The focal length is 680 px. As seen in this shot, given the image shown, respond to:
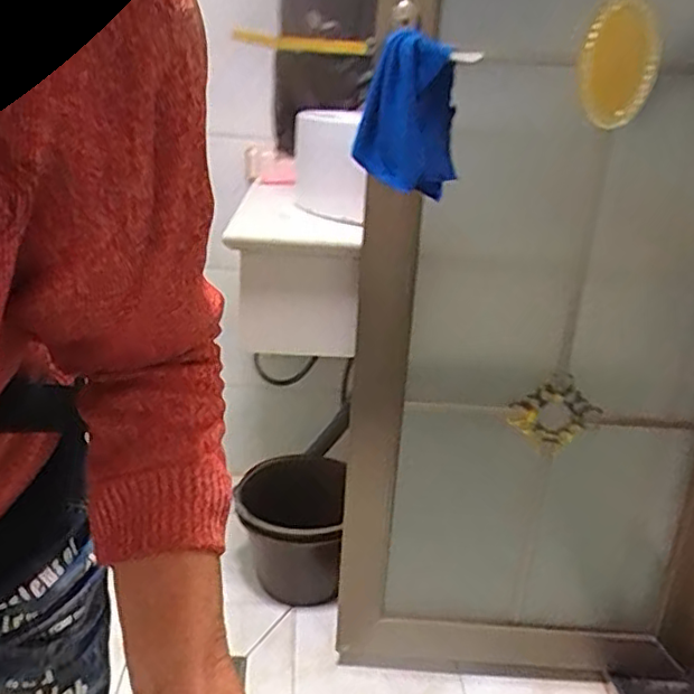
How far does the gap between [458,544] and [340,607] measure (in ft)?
1.03

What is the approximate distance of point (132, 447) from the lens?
35.3cm

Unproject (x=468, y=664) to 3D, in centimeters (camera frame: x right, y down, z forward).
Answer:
(21.3, 55.7, 118.8)

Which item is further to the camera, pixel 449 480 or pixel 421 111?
pixel 449 480

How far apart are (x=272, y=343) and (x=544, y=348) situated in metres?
0.50

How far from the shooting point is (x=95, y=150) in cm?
20.7

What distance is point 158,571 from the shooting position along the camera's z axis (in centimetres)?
33.1

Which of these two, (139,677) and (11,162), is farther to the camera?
(139,677)

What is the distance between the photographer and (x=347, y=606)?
116.7 centimetres

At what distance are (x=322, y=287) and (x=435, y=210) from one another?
0.36 m

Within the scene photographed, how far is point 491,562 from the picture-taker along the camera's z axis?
132.6 cm

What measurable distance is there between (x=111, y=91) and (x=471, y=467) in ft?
3.90

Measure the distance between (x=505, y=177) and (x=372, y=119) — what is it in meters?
0.36

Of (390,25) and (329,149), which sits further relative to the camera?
(329,149)

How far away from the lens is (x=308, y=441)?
1.41 metres

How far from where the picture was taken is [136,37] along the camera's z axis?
0.20 metres

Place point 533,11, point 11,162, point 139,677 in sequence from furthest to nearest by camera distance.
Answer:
point 533,11, point 139,677, point 11,162

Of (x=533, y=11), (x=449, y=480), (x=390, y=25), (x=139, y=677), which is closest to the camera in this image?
(x=139, y=677)

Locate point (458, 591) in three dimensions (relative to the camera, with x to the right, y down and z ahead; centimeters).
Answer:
(22.9, 50.3, 139.1)

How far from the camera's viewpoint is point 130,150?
0.702 feet

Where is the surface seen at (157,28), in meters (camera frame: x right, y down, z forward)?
(-0.058, -0.098, 0.207)

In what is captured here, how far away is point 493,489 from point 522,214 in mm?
523

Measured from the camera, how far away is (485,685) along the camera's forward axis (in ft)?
3.84
